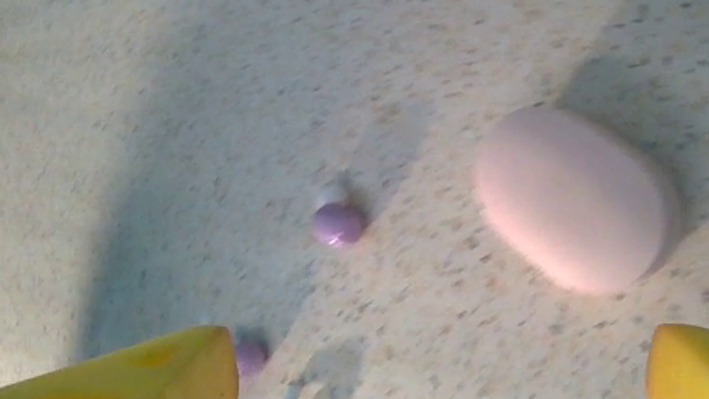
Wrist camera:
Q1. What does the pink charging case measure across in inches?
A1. 2.3

